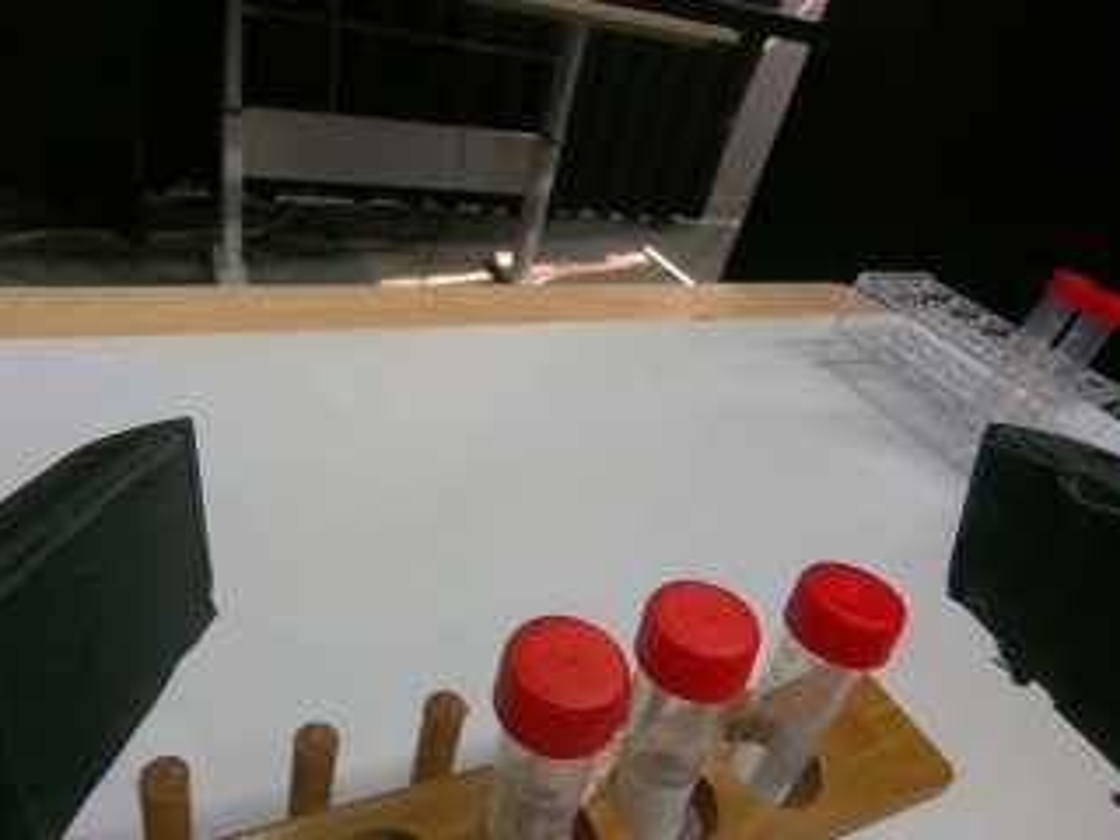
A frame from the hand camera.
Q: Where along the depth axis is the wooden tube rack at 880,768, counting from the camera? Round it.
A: 17 cm
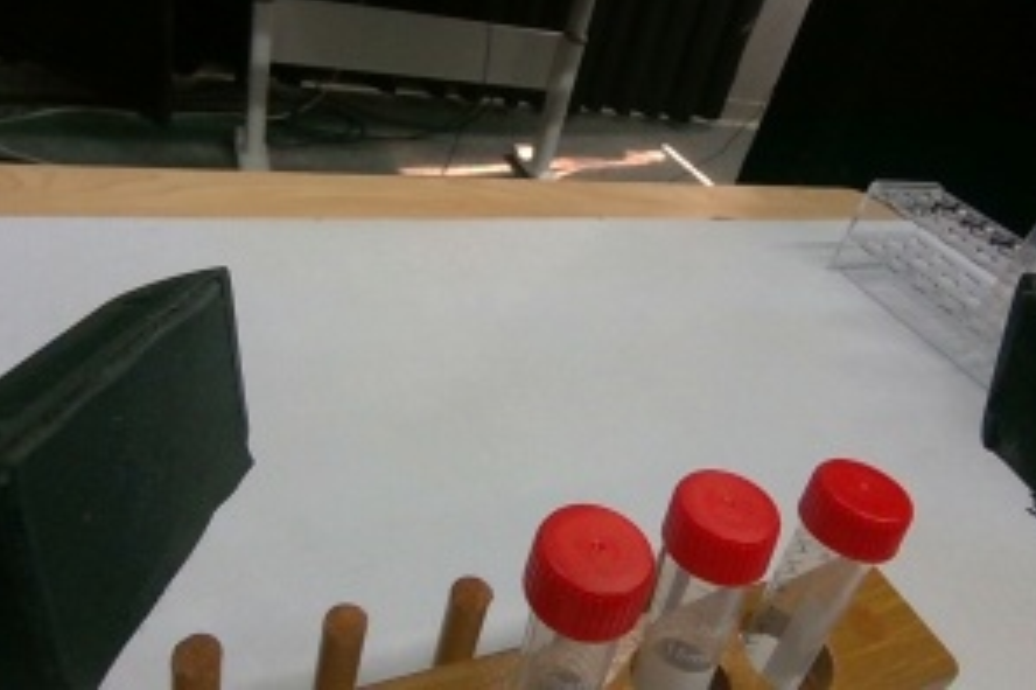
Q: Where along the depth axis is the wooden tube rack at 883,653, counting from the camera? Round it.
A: 18 cm
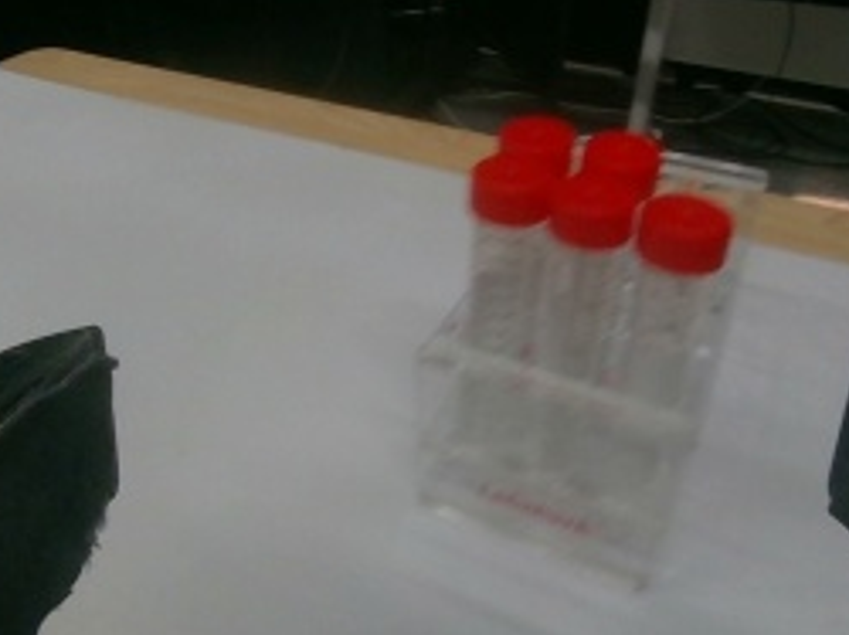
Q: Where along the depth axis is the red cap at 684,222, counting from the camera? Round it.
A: 17 cm
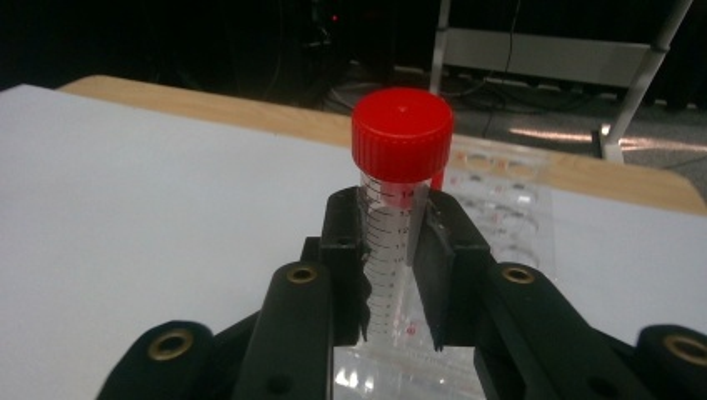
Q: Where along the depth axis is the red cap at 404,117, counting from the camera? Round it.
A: 6 cm
